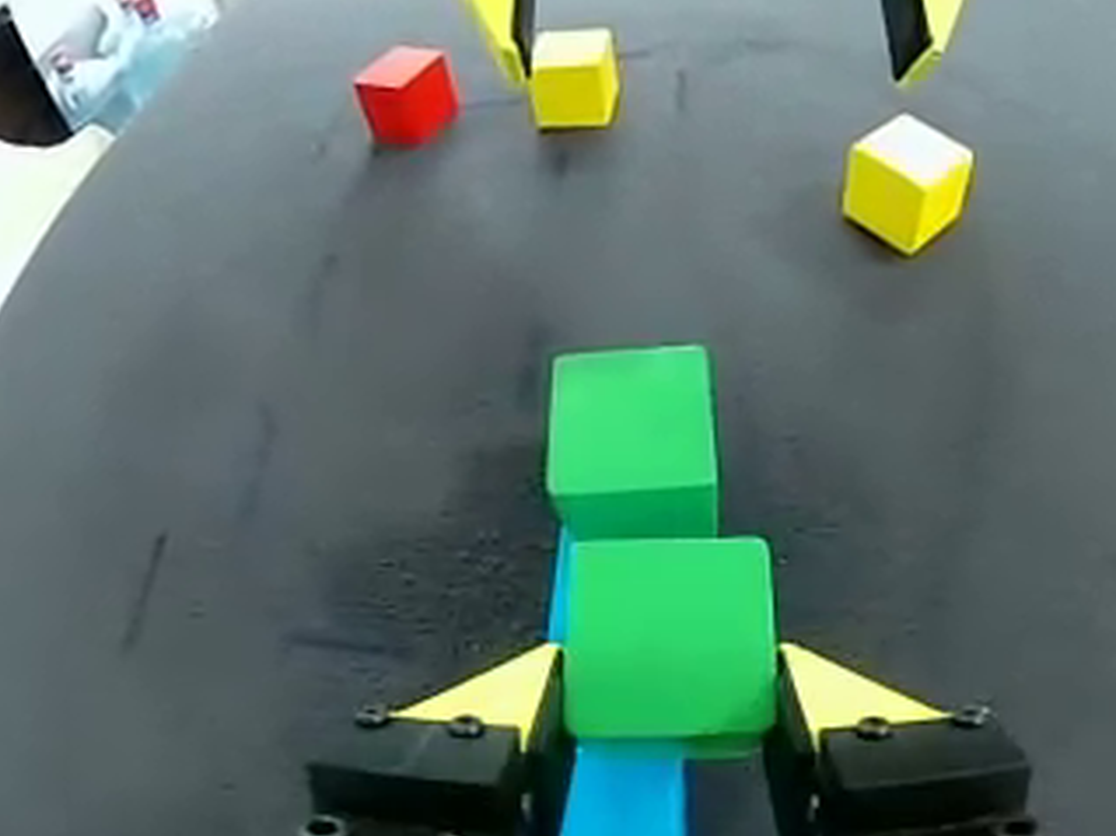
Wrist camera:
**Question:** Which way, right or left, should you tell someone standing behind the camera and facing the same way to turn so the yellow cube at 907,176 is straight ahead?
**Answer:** right

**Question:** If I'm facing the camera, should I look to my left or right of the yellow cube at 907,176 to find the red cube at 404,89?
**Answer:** right

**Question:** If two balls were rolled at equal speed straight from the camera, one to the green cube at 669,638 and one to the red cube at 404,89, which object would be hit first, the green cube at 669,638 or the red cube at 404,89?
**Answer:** the green cube

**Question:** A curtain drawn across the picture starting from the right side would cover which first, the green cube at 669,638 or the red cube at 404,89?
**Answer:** the green cube

